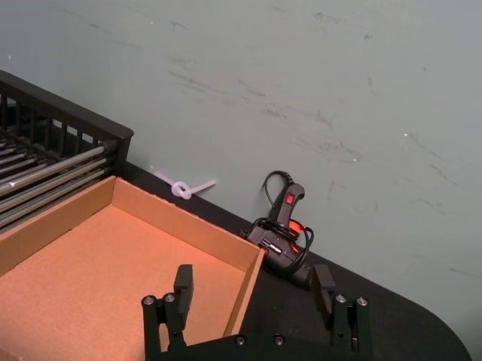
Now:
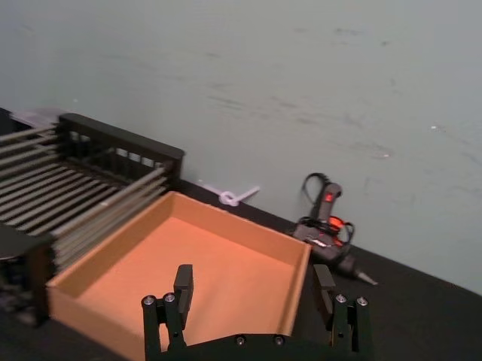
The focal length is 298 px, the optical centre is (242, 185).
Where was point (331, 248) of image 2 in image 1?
[287, 255]
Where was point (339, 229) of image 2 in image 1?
[297, 235]
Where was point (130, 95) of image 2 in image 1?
[77, 60]
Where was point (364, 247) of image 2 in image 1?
[322, 256]
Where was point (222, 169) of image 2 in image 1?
[177, 157]
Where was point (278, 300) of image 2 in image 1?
[223, 311]
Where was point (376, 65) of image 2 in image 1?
[355, 60]
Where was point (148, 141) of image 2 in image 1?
[91, 114]
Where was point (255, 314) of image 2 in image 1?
[195, 328]
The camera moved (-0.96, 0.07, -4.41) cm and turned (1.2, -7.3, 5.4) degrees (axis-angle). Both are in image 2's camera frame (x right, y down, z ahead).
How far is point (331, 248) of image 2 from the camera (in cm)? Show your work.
Same point in image 1: (287, 255)
Lens distortion: small
With the camera's turn undone = (287, 255) rotated by (-1.2, 7.3, -5.4) degrees = (334, 257)
Shift in y = 257 - 248 = 9 px, too small to triangulate
Depth by eye ~ 38.6 cm
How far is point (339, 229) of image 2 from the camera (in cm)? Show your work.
Same point in image 1: (297, 235)
Lens distortion: small
With the camera's turn undone = (297, 235) rotated by (-1.2, 7.3, -5.4) degrees = (343, 236)
Shift in y = 236 - 229 = 7 px, too small to triangulate
Depth by eye ~ 39.5 cm
